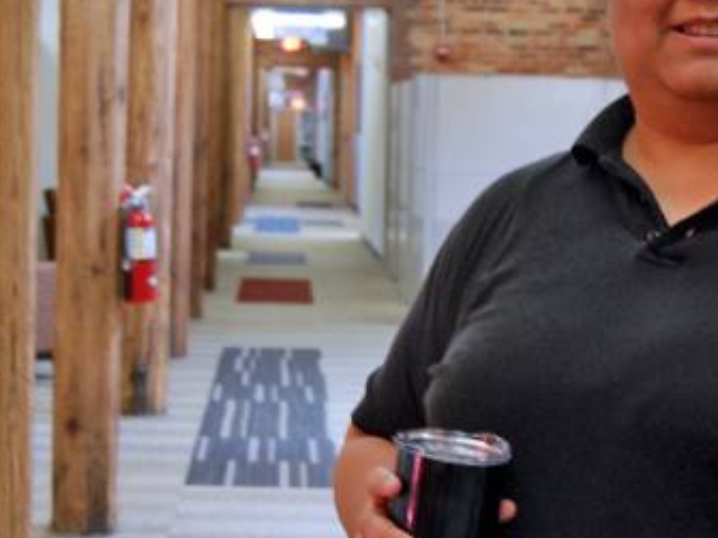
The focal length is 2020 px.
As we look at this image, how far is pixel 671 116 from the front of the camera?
73.3 inches

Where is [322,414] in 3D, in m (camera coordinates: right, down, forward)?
(-0.17, 0.70, 9.75)

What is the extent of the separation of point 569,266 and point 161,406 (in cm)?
806

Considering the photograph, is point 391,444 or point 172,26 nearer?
point 391,444

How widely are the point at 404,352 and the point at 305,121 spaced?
6060cm

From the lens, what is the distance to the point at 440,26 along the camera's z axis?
64.0ft

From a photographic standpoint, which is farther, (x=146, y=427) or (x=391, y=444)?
(x=146, y=427)

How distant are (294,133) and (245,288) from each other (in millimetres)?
44782

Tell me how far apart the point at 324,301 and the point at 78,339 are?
29.7ft

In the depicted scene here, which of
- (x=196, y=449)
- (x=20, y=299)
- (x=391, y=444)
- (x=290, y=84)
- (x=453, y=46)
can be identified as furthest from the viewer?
(x=290, y=84)

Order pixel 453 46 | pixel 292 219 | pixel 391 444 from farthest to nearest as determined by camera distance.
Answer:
pixel 292 219 > pixel 453 46 > pixel 391 444

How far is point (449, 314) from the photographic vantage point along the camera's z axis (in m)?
2.01

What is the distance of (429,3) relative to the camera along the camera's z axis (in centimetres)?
1947

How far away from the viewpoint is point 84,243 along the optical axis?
6.74 m

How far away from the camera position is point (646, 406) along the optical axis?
169 cm

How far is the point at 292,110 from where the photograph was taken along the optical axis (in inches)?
2429

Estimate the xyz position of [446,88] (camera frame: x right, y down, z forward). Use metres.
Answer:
(0.62, -1.26, 14.21)

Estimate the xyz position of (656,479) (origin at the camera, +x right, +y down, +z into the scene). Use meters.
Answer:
(0.25, 0.18, 1.68)

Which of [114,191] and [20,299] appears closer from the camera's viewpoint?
[20,299]

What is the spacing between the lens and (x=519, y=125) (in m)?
14.3

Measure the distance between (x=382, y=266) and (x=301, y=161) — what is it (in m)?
42.3

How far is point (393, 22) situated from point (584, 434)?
17885 mm

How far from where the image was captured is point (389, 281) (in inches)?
702
